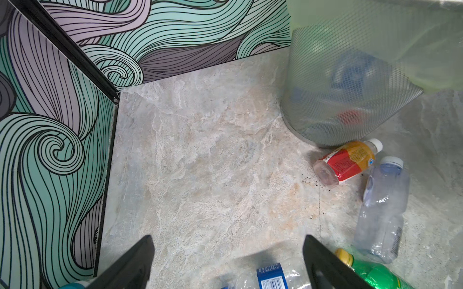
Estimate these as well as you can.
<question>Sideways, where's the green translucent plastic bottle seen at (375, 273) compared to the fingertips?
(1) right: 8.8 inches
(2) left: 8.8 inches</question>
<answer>1</answer>
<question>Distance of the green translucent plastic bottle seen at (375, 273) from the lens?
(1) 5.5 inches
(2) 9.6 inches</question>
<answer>2</answer>
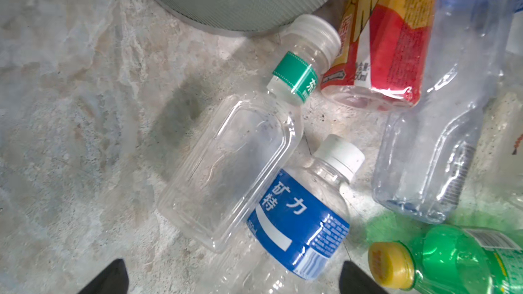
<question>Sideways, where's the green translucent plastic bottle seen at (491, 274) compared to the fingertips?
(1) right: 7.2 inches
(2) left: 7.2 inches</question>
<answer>1</answer>
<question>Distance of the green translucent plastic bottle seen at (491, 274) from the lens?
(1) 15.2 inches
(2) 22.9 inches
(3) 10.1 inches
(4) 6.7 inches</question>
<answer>4</answer>
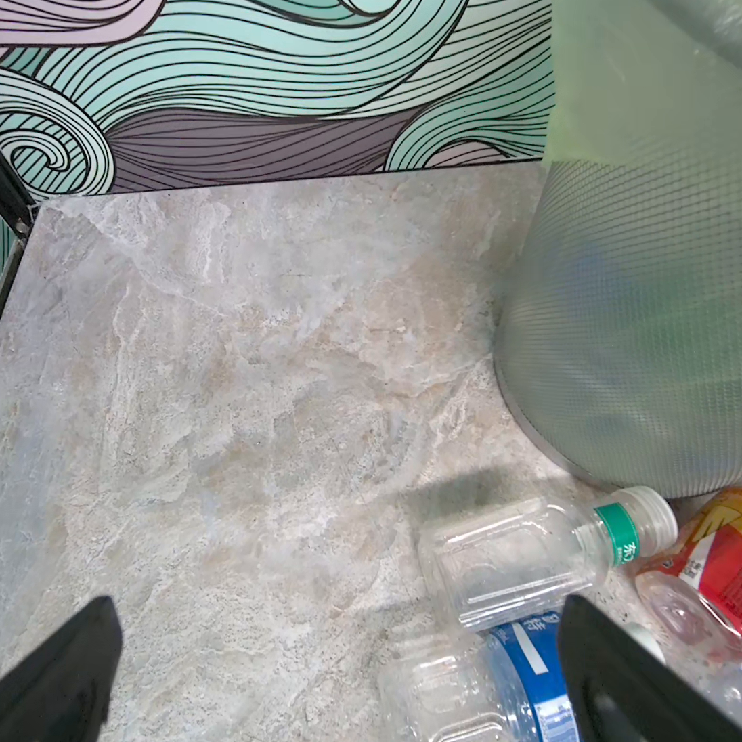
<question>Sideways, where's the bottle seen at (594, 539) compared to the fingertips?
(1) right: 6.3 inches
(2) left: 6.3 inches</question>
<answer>1</answer>
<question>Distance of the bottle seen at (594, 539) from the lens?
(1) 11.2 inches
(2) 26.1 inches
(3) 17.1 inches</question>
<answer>1</answer>
